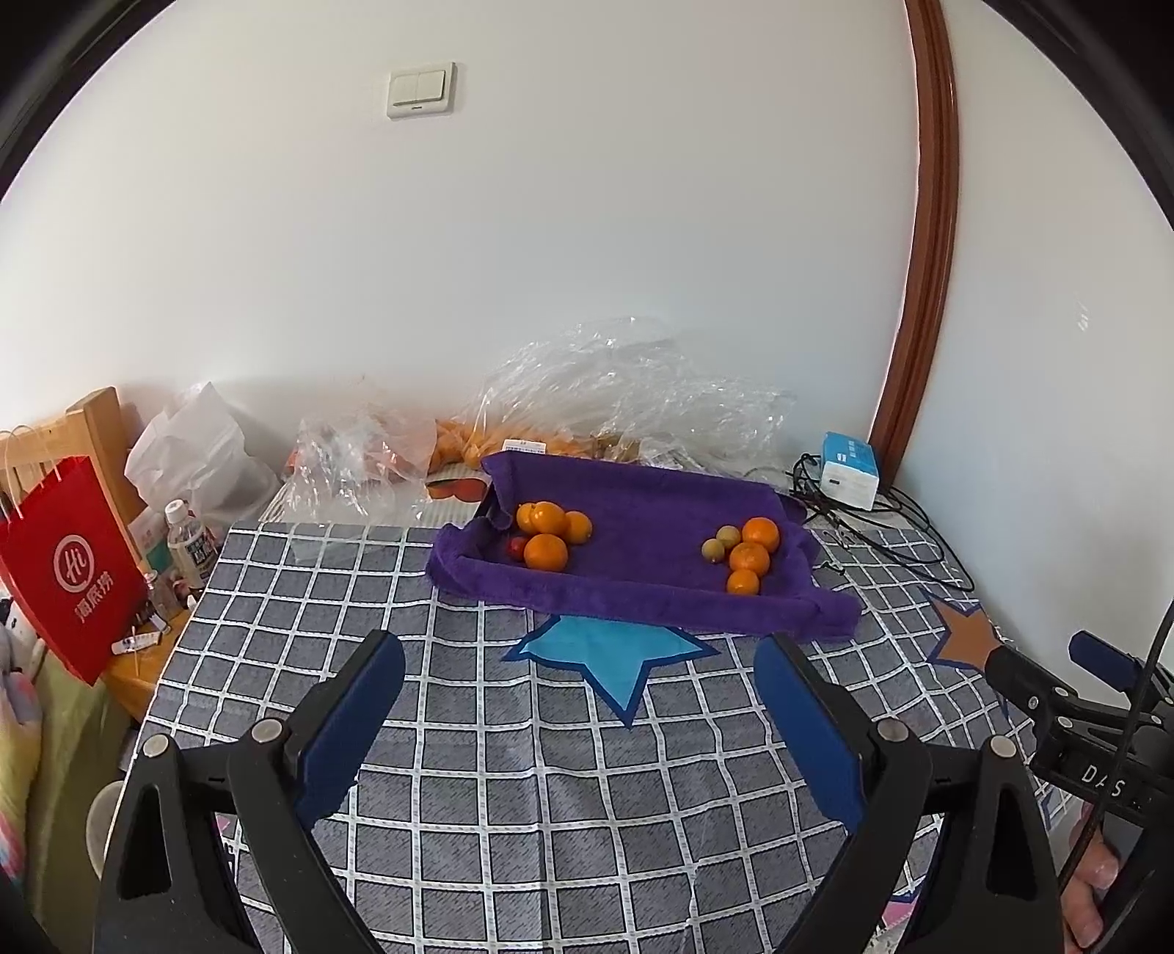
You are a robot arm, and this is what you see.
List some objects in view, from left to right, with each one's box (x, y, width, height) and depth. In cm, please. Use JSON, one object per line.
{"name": "clear plastic bag", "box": [283, 405, 154, 121], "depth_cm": 47.0}
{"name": "purple towel", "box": [427, 451, 434, 189], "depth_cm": 44.1}
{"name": "clear plastic bag", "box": [464, 318, 331, 159], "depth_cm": 59.7}
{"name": "orange fruit", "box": [523, 534, 46, 38], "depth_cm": 40.0}
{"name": "orange fruit", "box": [531, 501, 36, 35], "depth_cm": 42.7}
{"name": "orange fruit", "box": [563, 511, 30, 34], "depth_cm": 44.4}
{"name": "orange fruit", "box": [726, 569, 33, 26], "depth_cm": 39.2}
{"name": "orange fruit", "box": [729, 542, 41, 35], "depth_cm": 41.4}
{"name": "orange fruit", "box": [741, 517, 40, 36], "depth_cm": 44.2}
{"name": "blue white box", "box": [820, 432, 59, 79], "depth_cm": 56.0}

